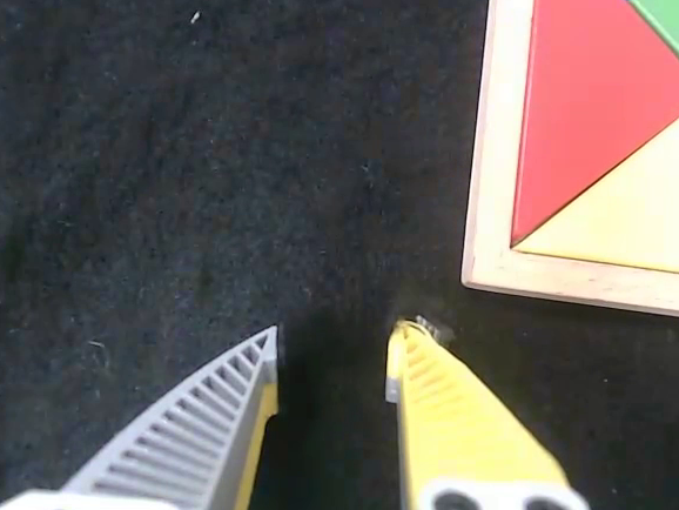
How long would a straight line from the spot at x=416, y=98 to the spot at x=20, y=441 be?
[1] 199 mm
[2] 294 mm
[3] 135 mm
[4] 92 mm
3
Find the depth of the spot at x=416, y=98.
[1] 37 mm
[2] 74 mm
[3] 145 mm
3
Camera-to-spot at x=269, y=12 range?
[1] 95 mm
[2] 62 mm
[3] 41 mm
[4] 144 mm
4
